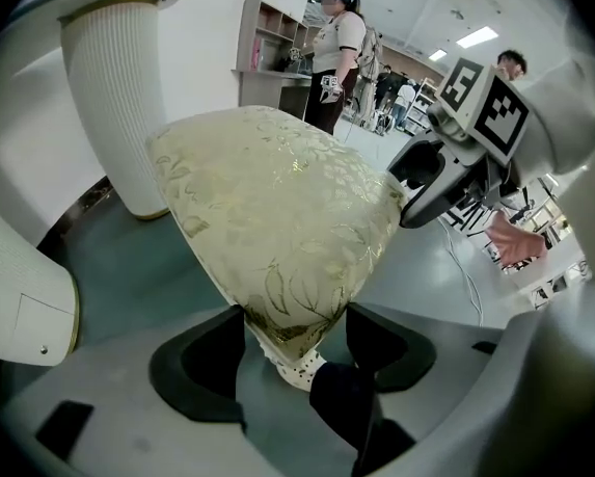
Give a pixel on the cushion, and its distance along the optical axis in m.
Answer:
(272, 213), 0.101 m

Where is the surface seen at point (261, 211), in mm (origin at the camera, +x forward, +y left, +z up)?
(101, 24, 18)

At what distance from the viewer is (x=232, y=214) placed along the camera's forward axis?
0.098 meters

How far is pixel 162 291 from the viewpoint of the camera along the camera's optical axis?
388 mm

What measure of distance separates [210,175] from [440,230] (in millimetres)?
1289

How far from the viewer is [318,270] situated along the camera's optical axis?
0.287 ft

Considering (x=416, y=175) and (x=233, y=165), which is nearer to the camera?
(x=233, y=165)

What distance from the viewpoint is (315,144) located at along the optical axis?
5.49 inches

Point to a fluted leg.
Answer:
(117, 99)

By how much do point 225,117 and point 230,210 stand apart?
13.0 centimetres

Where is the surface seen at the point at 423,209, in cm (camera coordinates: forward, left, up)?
(13.2, -12.6, 2.8)

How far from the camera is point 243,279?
8.2 cm

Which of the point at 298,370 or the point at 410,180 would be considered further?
the point at 298,370

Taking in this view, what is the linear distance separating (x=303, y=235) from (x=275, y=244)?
1.8cm

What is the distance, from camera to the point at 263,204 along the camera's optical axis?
10.4 cm

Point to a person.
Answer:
(334,57)

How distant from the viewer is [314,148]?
137 mm

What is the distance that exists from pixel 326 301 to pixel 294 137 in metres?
0.148

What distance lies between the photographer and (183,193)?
101mm

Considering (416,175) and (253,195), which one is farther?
(416,175)
